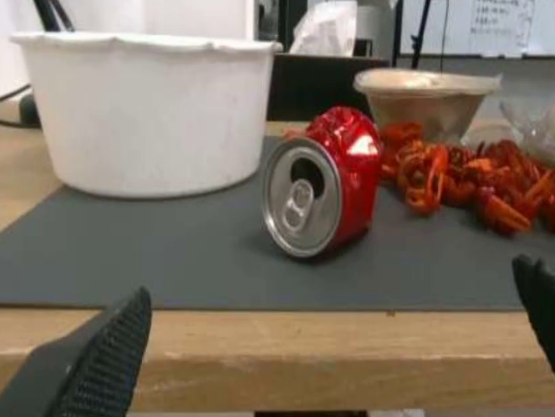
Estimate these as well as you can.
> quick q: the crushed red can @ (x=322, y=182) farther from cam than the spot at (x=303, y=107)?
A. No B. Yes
A
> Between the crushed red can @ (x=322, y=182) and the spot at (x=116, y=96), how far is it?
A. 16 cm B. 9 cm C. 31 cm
A
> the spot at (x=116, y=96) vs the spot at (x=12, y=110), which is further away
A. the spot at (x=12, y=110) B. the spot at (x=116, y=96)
A
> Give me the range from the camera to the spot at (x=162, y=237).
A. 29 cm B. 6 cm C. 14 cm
A
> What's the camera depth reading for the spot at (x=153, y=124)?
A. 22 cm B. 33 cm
B
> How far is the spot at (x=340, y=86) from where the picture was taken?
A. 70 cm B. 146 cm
A
